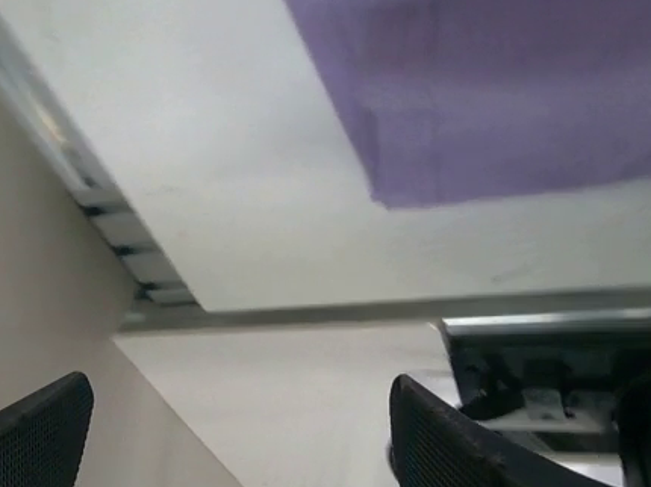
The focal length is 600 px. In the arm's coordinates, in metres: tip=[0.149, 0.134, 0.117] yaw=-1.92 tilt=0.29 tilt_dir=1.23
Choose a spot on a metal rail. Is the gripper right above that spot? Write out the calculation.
Metal rail: pixel (79, 174)
Where the gripper would land: (333, 137)
Gap right in the picture ≈ -0.126 m
Gap up in the picture ≈ -0.057 m
Picture right, in the arm's axes = (cos(yaw), sin(yaw)) = (cos(-1.92), sin(-1.92)) = (-0.342, -0.940)
Picture up, in the arm's axes = (-sin(yaw), cos(yaw)) = (0.940, -0.342)
Move = gap right × picture right + gap up × picture up = -0.126 × (-0.342, -0.940) + (-0.057) × (0.940, -0.342) = (-0.010, 0.138) m
Goal = tip + move = (0.149, 0.134) + (-0.010, 0.138) = (0.139, 0.272) m
Distance to move = √((-0.010)² + 0.138²) = 0.138 m
Lined up (within 0.02 m)? 0.138 ≥ 0.02, so no
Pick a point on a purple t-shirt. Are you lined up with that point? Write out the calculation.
Purple t-shirt: pixel (533, 68)
Where the gripper would land: (333, 137)
Gap right in the picture ≈ 0.058 m
Gap up in the picture ≈ 0.036 m
Picture right, in the arm's axes = (cos(yaw), sin(yaw)) = (cos(-1.92), sin(-1.92)) = (-0.342, -0.940)
Picture up, in the arm's axes = (-sin(yaw), cos(yaw)) = (0.940, -0.342)
Move = gap right × picture right + gap up × picture up = 0.058 × (-0.342, -0.940) + 0.036 × (0.940, -0.342) = (0.014, -0.067) m
Goal = tip + move = (0.149, 0.134) + (0.014, -0.067) = (0.163, 0.067) m
Distance to move = √(0.014² + (-0.067)²) = 0.068 m
Lined up (within 0.02 m)? 0.068 ≥ 0.02, so no
